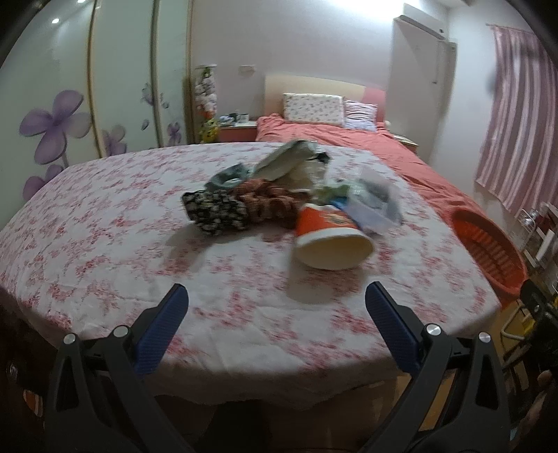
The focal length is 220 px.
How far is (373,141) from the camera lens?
1775 millimetres

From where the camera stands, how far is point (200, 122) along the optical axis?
2.157m

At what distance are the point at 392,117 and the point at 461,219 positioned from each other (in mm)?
2602

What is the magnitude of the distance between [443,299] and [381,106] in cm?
272.9

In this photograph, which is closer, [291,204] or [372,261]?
[372,261]

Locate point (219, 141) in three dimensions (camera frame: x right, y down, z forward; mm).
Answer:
(-655, -964, 2202)

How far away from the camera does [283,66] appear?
1.920 meters

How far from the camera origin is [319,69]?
6.387 feet

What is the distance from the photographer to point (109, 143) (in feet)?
2.951

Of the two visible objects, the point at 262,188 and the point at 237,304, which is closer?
the point at 237,304

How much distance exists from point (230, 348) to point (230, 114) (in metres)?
2.559

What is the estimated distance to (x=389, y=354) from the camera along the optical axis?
15.0 centimetres

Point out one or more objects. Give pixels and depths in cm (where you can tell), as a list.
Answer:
- pink floral cloth (104,244): 23.1 cm
- grey-green foil bag (286,160): 33.3 cm
- clear plastic box (373,206)

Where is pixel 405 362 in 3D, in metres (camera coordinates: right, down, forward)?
(0.050, 0.053, 0.061)

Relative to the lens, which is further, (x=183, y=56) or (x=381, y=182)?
(x=183, y=56)

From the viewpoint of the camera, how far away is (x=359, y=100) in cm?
209.2

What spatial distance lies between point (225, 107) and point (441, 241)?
8.344 feet

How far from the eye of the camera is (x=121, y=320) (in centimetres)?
15.4
